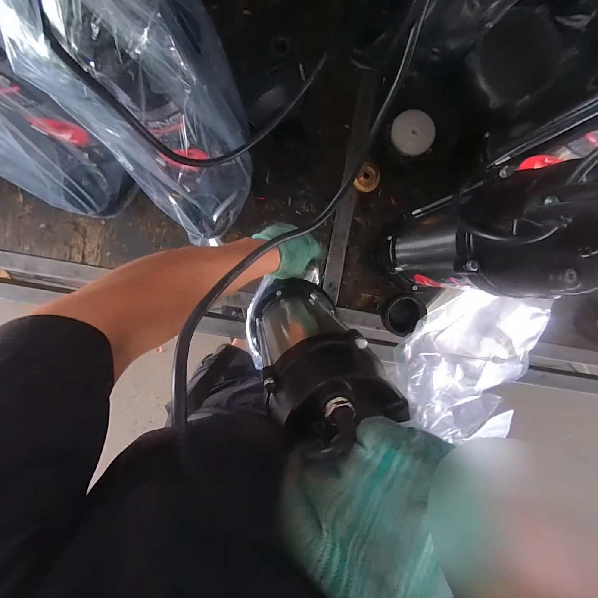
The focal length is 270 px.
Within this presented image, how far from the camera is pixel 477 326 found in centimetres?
52.2

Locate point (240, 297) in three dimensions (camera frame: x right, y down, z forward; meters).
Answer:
(-0.121, -0.003, 0.550)

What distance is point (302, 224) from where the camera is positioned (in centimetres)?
54.3

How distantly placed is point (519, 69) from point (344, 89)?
0.360m

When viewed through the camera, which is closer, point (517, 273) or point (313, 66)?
point (517, 273)

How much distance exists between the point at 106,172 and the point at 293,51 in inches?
14.26

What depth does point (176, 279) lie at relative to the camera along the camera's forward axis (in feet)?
0.906

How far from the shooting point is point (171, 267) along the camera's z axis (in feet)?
0.894

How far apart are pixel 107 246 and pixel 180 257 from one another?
36.0cm

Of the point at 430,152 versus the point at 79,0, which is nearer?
the point at 79,0

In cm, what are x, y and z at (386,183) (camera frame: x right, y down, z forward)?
(17.9, -23.6, 54.7)

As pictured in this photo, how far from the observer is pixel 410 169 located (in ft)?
1.732

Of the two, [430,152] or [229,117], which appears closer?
[229,117]

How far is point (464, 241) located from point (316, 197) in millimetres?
327

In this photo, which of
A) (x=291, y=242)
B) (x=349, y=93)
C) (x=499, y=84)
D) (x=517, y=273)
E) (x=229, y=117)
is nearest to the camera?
(x=517, y=273)

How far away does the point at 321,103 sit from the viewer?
0.483 metres

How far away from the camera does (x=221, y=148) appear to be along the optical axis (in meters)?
0.317

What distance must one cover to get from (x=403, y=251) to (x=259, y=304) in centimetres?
24.6

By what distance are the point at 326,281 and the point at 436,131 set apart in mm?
345

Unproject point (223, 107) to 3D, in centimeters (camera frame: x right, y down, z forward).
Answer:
(-8.9, -22.6, 31.6)

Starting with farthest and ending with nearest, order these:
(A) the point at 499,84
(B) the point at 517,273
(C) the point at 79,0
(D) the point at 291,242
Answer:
(A) the point at 499,84 > (D) the point at 291,242 > (B) the point at 517,273 > (C) the point at 79,0

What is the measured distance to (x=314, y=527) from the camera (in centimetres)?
14.8

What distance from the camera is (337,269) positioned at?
1.826ft
